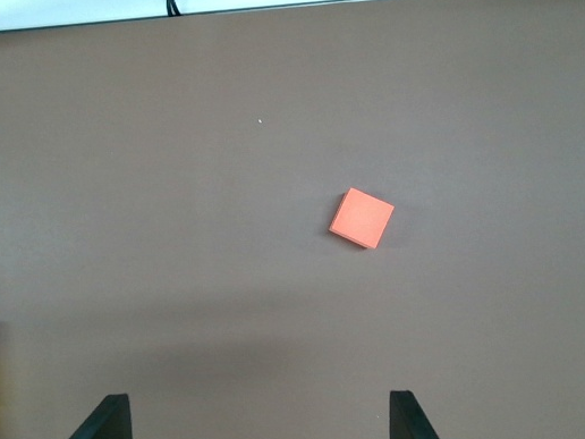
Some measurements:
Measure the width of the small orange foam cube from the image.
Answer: Probably around 2.6 in.
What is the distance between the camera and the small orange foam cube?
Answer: Close to 22.3 in.
